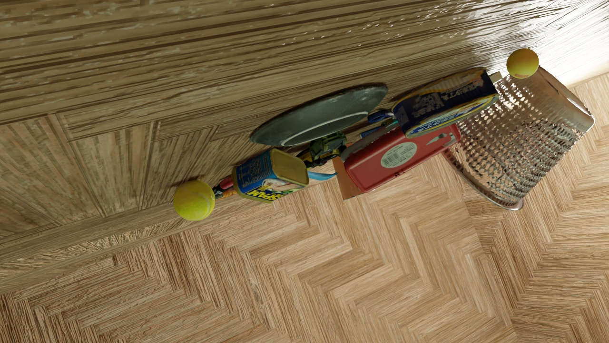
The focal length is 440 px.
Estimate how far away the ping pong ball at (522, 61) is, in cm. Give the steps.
Edge pixels: (506, 64), (539, 63)
Actual size across the view ≈ 4.5 cm
Size in pixels = √((539 - 506)² + (64 - 63)²) = 33 px
Depth = focal length · actual size / size in pixels = 440 · 4.5 / 33 = 60.0 cm
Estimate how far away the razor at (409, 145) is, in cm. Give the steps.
Edge pixels: (373, 141), (445, 141)
Actual size across the view ≈ 13.5 cm
Size in pixels = 445 - 373 = 72 px
Depth = focal length · actual size / size in pixels = 440 · 13.5 / 72 = 82.5 cm
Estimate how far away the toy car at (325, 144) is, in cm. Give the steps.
Edge pixels: (309, 152), (346, 139)
Actual size across the view ≈ 6.3 cm
Size in pixels = √((346 - 309)² + (152 - 139)²) = 39 px
Depth = focal length · actual size / size in pixels = 440 · 6.3 / 39 = 71.1 cm
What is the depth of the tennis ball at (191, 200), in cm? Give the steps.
Edge pixels: (172, 200), (215, 200)
Actual size across the view ≈ 6.8 cm
Size in pixels = 215 - 172 = 43 px
Depth = focal length · actual size / size in pixels = 440 · 6.8 / 43 = 69.6 cm
